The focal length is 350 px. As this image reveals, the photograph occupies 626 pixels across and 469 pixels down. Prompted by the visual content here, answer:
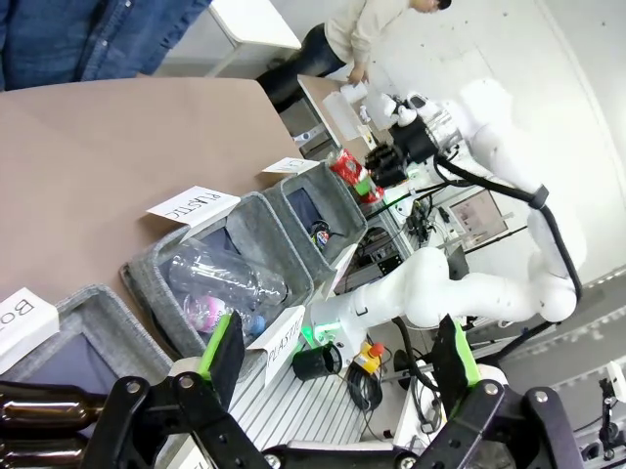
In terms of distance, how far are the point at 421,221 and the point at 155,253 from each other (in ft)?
6.689

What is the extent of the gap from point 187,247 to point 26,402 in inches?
14.58

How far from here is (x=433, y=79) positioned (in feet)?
10.283

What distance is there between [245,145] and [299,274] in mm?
369

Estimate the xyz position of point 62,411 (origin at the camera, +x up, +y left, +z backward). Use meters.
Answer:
(-0.188, 0.274, -0.284)

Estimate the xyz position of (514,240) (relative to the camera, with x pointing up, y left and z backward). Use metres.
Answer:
(-0.010, -1.980, -3.095)

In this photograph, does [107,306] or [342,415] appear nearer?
[107,306]

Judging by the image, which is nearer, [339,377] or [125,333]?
[125,333]

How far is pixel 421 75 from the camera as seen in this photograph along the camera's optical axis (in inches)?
124.76

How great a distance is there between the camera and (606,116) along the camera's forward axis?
246.6 centimetres

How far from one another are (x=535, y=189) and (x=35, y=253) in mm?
808

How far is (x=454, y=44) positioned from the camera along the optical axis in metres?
2.907

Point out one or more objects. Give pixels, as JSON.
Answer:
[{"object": "red can", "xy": [350, 169]}]

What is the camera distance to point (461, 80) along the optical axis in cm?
303.1

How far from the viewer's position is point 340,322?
937mm

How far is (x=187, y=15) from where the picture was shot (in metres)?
0.604

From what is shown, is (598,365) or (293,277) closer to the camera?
(293,277)

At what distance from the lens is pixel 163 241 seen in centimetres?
43.1
